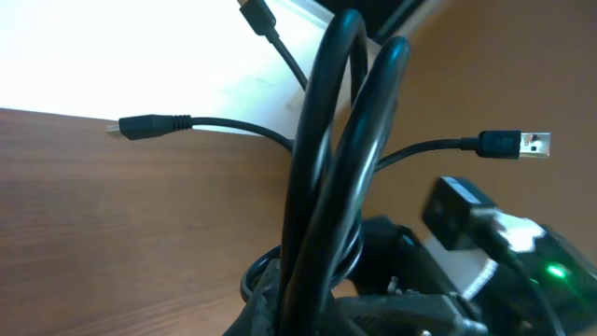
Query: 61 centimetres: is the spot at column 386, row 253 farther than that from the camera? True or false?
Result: False.
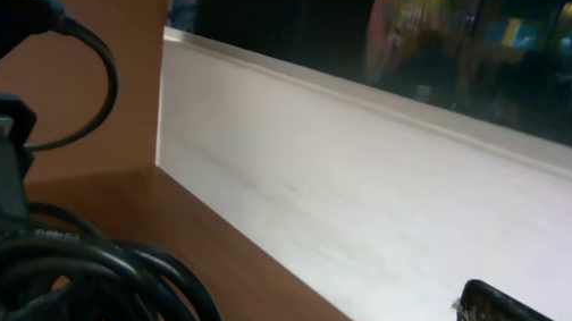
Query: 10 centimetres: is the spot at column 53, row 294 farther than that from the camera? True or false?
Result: False.
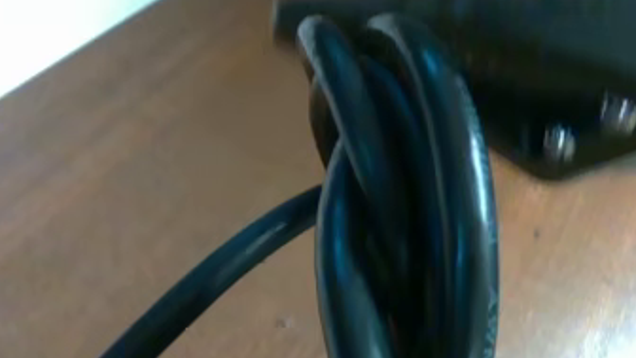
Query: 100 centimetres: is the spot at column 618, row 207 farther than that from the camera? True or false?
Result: False.
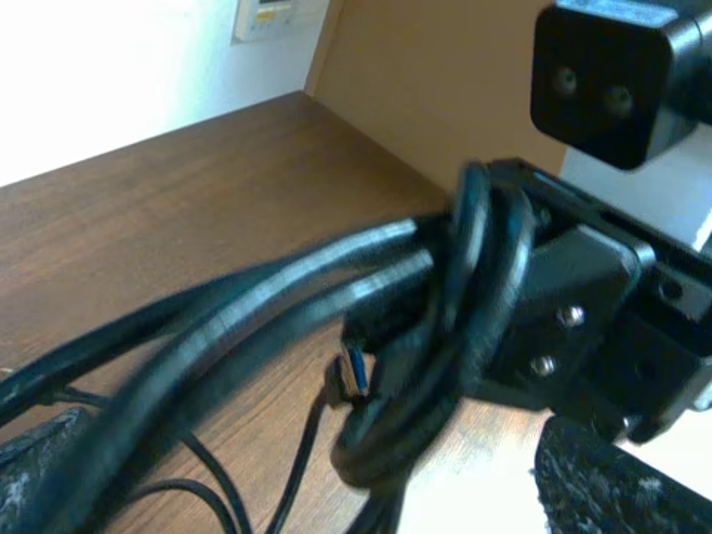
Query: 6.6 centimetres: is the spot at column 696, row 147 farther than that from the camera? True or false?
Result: True.
